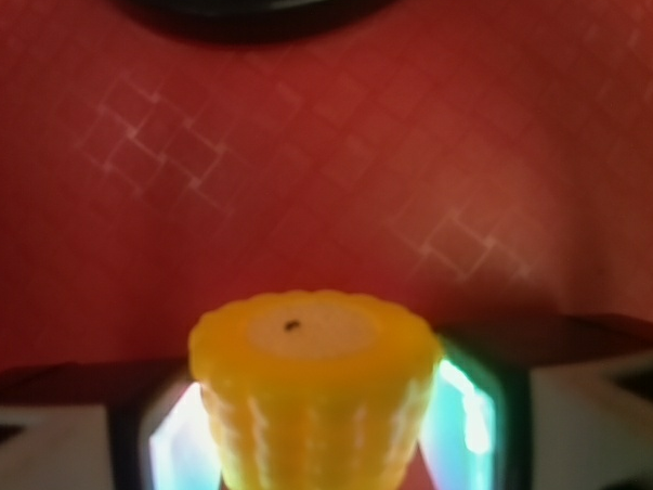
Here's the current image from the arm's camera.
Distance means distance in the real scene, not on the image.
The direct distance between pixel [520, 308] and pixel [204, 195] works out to 7 cm.
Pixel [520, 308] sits 8 cm from the camera.
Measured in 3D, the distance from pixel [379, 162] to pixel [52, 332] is 8 cm.
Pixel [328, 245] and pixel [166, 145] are 4 cm apart.
